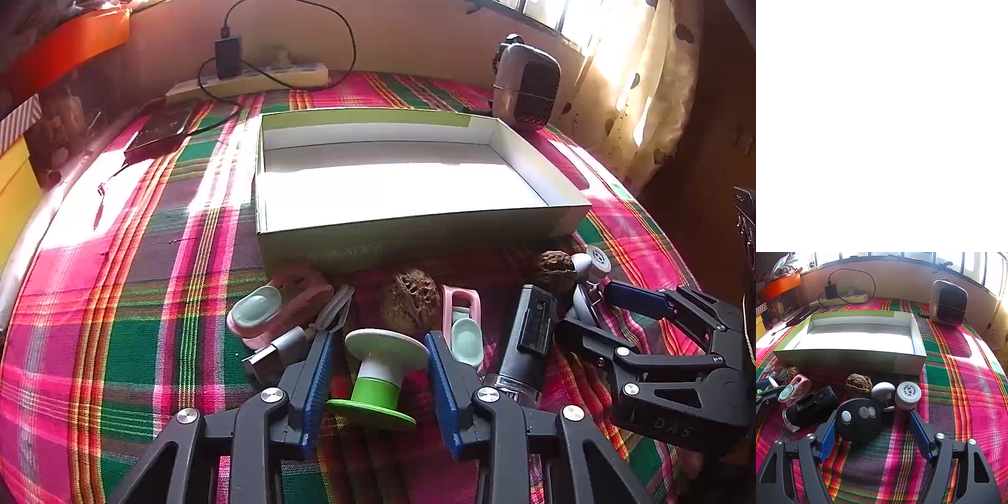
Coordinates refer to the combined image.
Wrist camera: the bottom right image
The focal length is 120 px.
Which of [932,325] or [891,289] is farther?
[891,289]

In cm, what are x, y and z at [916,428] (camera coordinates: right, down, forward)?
(3.0, 4.3, 9.3)

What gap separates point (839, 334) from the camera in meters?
0.222

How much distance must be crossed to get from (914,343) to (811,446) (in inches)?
7.96

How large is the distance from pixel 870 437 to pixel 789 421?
3.40 inches

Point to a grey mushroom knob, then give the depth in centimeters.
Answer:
(883,390), 11.8 centimeters

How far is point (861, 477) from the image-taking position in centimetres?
7.9

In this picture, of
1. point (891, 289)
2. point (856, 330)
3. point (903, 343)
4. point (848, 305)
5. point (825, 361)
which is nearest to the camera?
point (825, 361)

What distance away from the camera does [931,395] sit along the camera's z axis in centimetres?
14.1

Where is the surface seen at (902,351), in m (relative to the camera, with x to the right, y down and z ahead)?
(0.033, -0.044, 0.191)

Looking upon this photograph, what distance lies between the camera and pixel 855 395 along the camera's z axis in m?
0.118

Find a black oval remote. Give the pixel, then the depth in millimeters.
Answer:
(858, 419), 101 millimeters

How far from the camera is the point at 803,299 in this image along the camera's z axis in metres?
0.447

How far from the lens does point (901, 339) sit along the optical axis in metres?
0.212

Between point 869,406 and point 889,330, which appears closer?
point 869,406

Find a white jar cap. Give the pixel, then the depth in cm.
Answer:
(907, 392), 12.1 cm

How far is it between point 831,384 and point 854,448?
8.5cm

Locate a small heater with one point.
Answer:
[948,304]

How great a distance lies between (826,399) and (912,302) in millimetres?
513

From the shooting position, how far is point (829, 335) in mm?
222

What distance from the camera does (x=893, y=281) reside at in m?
0.394
